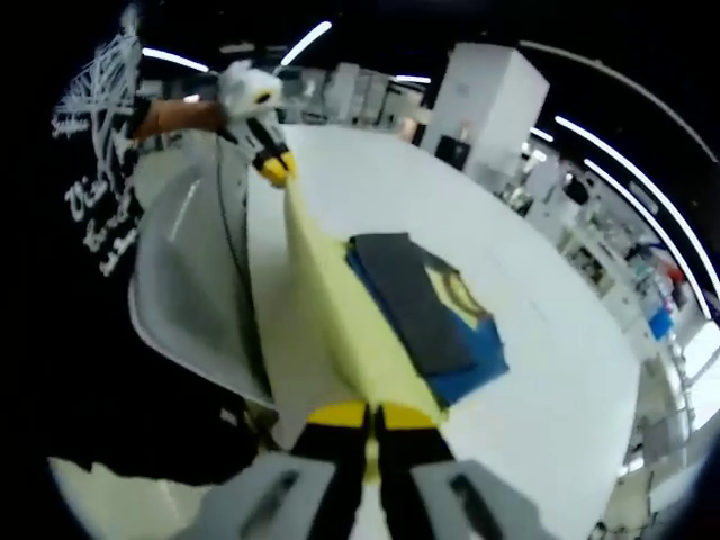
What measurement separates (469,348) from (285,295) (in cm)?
27.6

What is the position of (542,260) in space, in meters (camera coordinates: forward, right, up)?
(0.559, 0.516, 0.087)

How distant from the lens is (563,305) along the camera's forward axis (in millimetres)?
439

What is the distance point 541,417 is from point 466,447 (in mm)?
150

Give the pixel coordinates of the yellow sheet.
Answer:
[342,327]

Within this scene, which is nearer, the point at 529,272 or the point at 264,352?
the point at 264,352

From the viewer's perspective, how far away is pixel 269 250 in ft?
1.254

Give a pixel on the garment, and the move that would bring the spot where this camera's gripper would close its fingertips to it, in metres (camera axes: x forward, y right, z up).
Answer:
(428,304), offset (0.221, 0.079, 0.034)

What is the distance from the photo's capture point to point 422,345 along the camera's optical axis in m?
0.299

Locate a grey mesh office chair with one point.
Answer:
[186,281]

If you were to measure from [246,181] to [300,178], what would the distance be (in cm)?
15.6

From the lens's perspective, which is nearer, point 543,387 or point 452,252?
point 543,387

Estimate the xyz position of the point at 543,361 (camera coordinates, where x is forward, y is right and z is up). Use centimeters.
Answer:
(32.2, 31.2, -12.7)

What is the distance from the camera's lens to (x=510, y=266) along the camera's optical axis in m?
0.494

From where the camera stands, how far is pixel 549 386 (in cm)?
28.8

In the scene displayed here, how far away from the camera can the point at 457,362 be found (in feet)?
0.952

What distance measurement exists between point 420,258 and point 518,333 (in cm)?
22.6

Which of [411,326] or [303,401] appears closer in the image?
[303,401]

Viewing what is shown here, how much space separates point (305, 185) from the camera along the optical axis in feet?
1.891

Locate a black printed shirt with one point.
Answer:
[96,134]

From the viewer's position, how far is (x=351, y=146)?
0.909 meters
